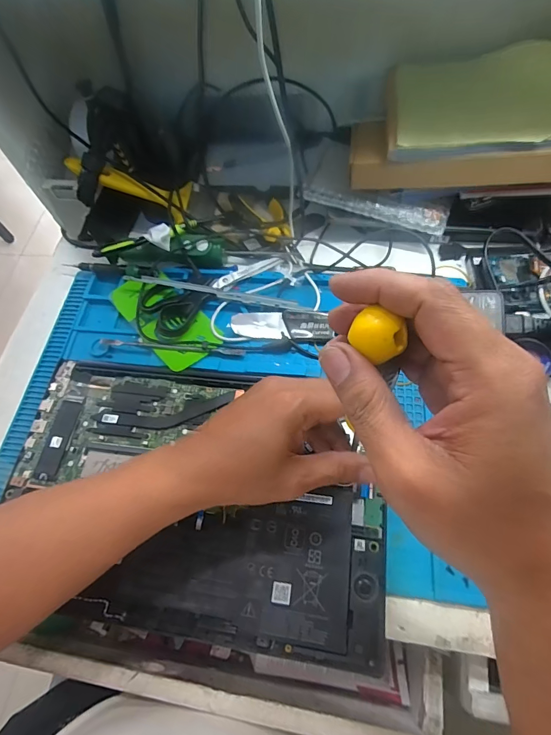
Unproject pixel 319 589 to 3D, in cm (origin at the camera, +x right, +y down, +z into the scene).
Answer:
(3.5, 17.6, 30.6)

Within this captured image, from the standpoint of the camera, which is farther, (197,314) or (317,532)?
(197,314)

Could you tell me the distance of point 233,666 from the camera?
375mm

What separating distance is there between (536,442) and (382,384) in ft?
0.197

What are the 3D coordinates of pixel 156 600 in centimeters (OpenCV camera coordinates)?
(-9.7, 18.9, 31.3)

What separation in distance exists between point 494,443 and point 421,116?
38.6 centimetres

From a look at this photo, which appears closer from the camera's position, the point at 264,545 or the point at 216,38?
the point at 264,545

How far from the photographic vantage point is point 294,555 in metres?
0.319

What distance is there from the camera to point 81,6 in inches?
16.31

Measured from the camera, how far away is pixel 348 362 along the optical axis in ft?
0.589

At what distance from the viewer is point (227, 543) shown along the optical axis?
33.0 centimetres

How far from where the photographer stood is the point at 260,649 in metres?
0.299

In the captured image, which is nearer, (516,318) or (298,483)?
(298,483)

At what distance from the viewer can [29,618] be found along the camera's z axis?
0.864 feet

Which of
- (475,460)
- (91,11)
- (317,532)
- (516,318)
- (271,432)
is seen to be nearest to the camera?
(475,460)

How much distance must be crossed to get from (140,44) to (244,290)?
1.109 ft

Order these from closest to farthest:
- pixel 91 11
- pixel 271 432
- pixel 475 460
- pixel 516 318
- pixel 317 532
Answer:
1. pixel 475 460
2. pixel 271 432
3. pixel 317 532
4. pixel 516 318
5. pixel 91 11

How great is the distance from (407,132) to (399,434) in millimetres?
357

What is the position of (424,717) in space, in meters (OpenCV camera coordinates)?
(0.117, 0.276, 0.304)

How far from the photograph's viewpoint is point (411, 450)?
0.157 metres

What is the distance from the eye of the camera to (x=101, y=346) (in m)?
0.441

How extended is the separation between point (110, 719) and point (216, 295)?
404 millimetres

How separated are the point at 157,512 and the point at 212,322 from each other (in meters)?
0.226
